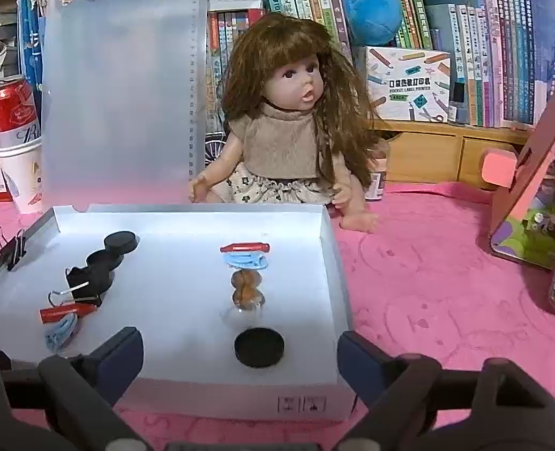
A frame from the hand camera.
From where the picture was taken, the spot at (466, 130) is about 48 cm away.
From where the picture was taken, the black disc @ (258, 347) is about 26 cm away.
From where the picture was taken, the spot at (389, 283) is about 34 cm away.
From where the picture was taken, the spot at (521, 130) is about 51 cm away.
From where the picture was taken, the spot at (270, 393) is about 20 cm away.
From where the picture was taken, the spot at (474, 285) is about 33 cm away.
